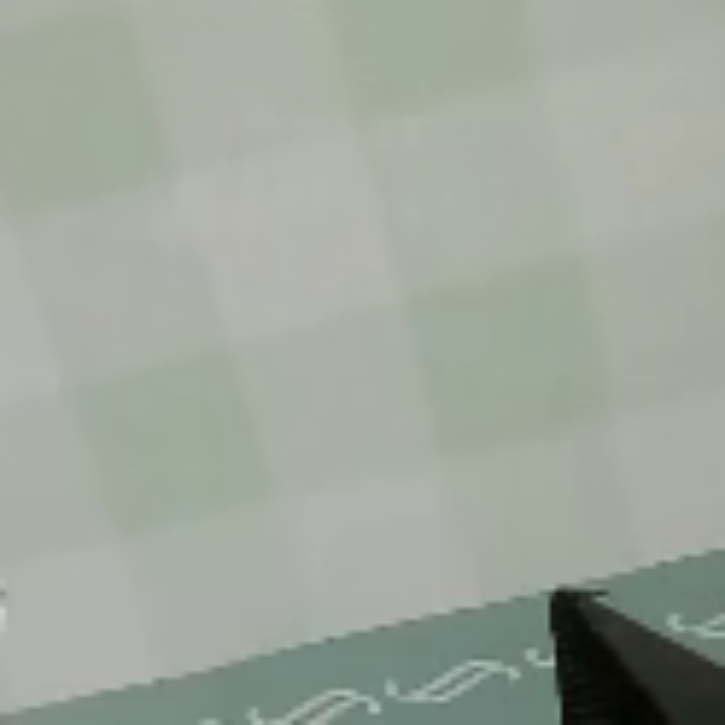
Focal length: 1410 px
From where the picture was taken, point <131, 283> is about 12.3 inches away.
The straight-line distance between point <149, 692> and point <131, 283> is 4.1 inches.
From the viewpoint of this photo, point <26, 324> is 12.4 inches away.
